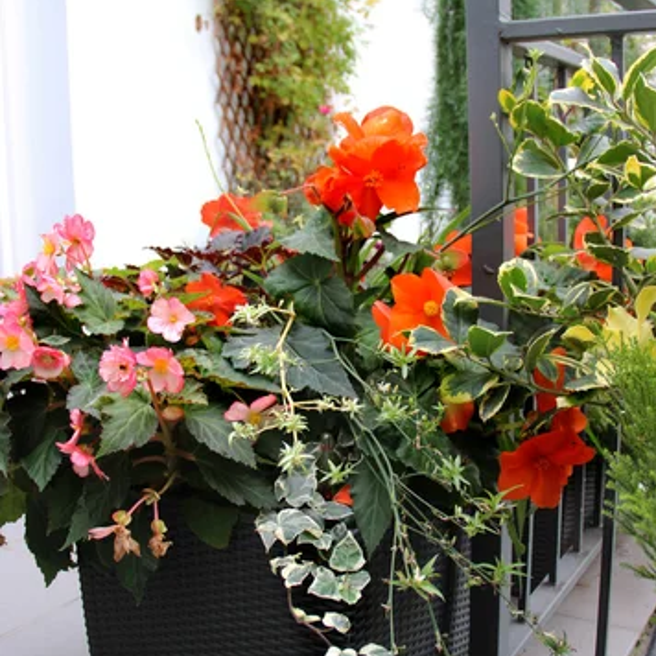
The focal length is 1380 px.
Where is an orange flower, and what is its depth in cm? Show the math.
Position in the image: (371, 166)
Edges: (325, 205), (411, 131)
Apparent size = sqrt((411 - 325)^2 + (205 - 131)^2) = 113 px
Real size: about 12.0 cm
Distance from the camera = focal length * real size / apparent size = 1380 * 12.0 / 113 = 146.5 cm
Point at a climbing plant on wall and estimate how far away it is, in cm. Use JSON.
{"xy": [279, 8], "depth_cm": 374.9}
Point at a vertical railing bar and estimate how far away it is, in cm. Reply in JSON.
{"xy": [487, 247], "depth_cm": 155.4}
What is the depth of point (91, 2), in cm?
315.7
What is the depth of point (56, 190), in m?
3.118
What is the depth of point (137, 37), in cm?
335.3
